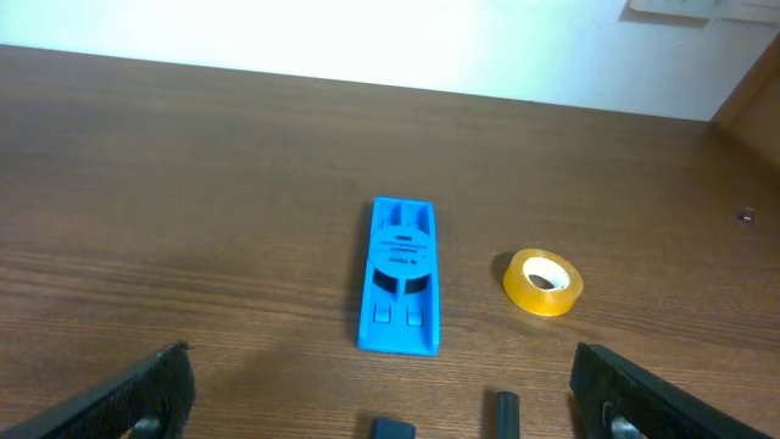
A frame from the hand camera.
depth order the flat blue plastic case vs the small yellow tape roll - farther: the small yellow tape roll
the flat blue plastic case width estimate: 5.3 centimeters
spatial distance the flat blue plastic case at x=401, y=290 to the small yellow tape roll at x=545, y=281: 12.6 centimeters
